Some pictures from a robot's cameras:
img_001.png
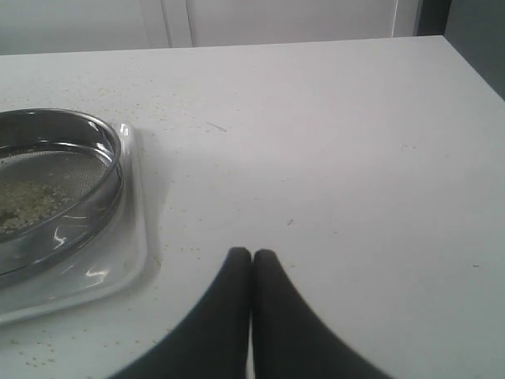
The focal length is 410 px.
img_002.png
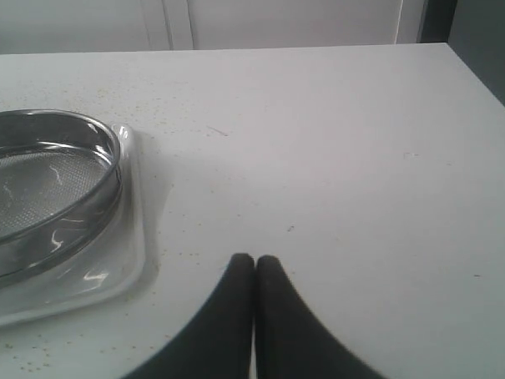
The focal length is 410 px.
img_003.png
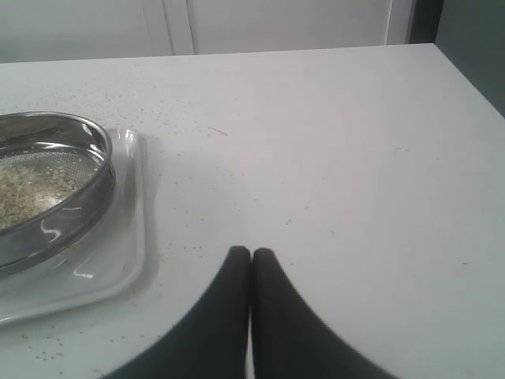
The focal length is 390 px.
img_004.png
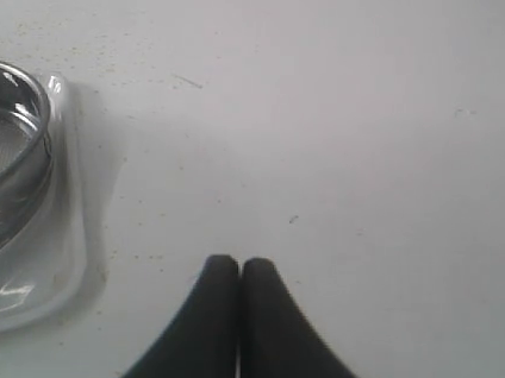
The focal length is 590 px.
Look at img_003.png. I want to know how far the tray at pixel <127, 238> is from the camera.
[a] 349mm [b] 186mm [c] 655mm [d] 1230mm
a
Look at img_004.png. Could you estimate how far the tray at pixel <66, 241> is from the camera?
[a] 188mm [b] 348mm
b
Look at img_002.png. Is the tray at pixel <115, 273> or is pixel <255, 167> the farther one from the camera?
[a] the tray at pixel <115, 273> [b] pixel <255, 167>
b
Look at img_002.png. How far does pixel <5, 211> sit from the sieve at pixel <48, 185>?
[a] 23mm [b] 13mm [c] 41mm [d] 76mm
c
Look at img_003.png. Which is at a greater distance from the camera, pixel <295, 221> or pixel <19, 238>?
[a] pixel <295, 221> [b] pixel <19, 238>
a
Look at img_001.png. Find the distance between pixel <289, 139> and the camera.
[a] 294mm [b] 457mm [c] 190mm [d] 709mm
b
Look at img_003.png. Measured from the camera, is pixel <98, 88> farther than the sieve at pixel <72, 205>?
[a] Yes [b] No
a
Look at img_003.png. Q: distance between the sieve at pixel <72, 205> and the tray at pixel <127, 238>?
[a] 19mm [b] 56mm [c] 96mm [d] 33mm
b
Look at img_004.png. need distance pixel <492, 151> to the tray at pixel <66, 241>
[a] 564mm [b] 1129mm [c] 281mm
c
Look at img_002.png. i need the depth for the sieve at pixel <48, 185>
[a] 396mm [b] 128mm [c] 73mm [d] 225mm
a
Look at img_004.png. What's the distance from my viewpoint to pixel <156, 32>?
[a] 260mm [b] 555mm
b
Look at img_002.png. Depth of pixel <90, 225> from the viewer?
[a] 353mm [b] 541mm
a
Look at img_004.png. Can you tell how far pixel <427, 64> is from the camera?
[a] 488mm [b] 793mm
a
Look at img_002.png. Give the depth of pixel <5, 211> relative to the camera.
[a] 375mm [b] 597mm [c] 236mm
a
